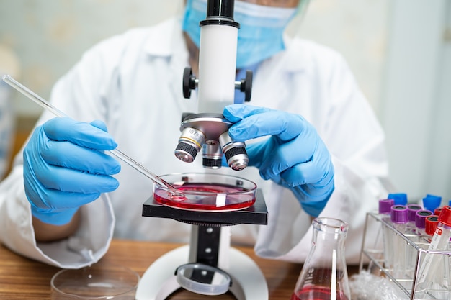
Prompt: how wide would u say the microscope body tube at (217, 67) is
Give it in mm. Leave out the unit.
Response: 32

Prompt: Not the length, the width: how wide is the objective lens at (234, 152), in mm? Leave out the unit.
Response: 19

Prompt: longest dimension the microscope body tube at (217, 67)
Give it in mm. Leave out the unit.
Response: 78

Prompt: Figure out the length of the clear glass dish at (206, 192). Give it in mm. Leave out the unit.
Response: 91

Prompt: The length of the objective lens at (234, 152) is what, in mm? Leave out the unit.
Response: 34

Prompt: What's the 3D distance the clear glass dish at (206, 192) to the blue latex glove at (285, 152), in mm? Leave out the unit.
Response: 103

